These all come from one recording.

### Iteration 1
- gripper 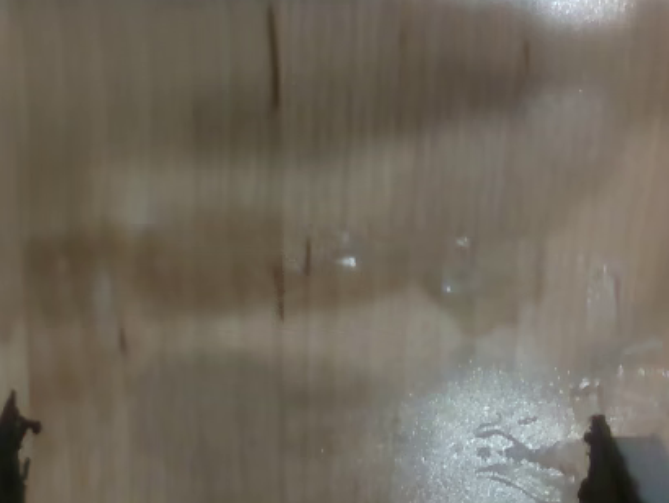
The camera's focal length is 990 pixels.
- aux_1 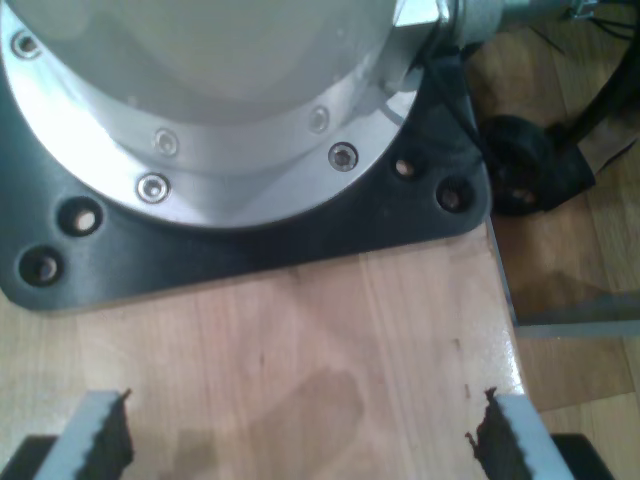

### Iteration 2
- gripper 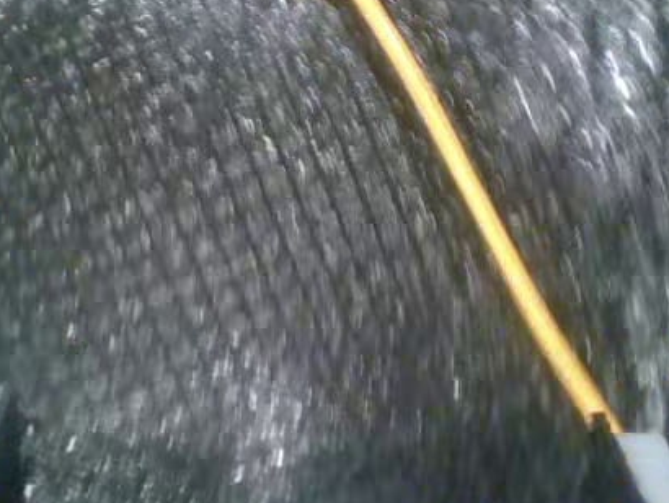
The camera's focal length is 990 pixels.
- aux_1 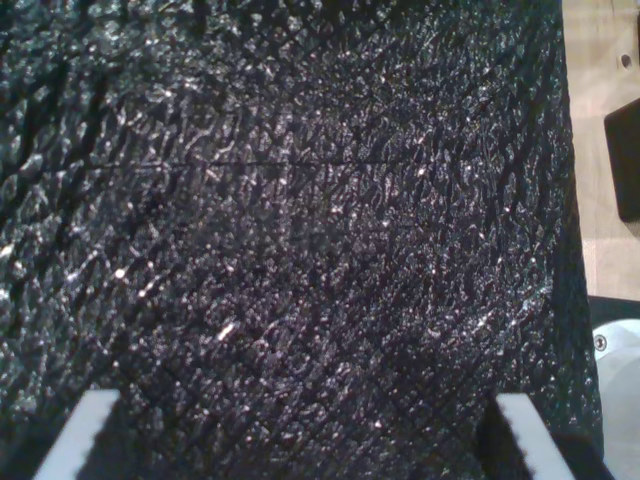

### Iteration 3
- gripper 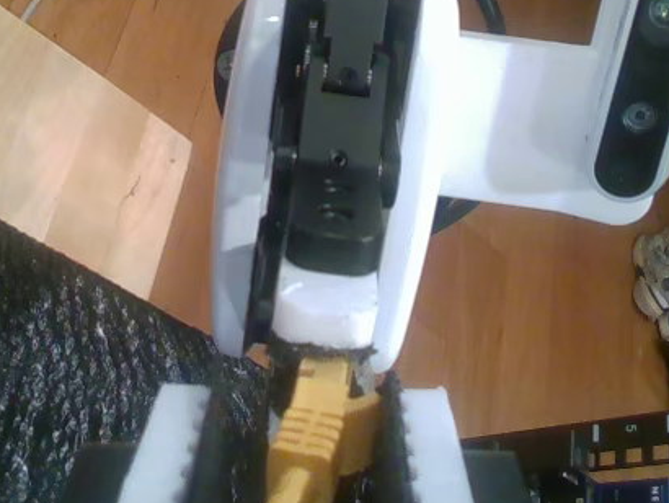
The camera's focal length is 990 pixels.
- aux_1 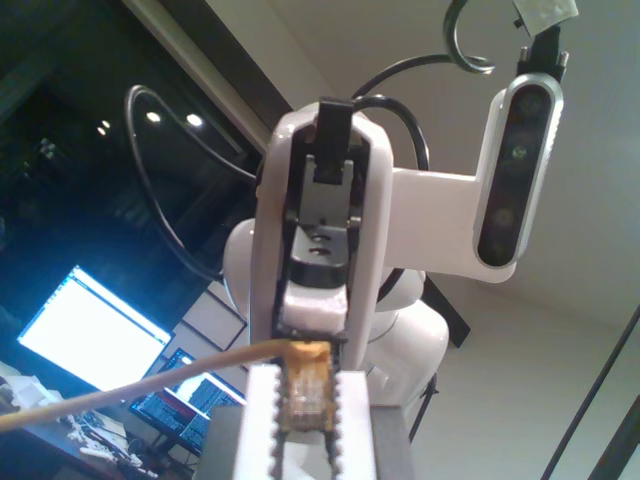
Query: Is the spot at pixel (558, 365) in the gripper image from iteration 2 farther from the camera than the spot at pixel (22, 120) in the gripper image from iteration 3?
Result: no
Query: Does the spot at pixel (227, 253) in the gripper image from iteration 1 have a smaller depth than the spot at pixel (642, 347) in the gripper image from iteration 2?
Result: yes
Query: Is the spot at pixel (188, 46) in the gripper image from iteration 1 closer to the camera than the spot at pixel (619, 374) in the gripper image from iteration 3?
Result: yes
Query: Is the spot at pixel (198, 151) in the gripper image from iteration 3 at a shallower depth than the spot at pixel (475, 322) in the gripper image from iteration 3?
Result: yes
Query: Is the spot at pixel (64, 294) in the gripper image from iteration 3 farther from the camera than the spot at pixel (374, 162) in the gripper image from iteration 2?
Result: yes
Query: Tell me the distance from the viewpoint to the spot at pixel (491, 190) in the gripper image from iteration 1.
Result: 16.1cm
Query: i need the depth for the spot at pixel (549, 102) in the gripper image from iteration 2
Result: 28.8cm
